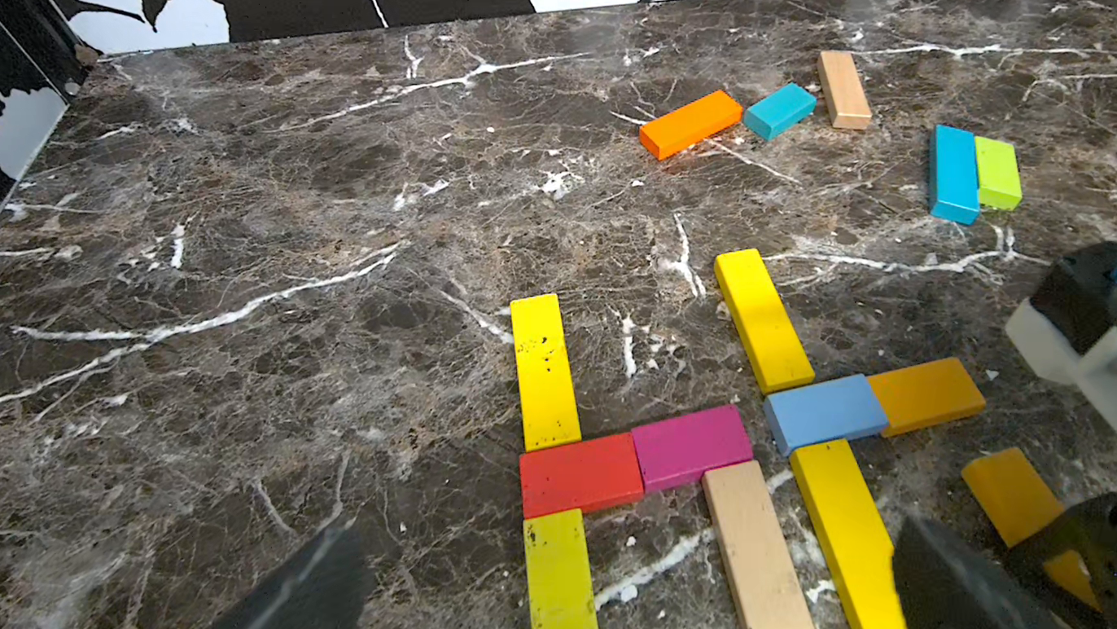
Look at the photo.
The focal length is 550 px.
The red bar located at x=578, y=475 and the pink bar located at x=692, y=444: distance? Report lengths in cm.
6.1 centimeters.
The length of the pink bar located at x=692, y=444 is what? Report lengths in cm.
5.9 centimeters.
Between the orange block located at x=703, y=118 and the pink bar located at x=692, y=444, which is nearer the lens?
The pink bar.
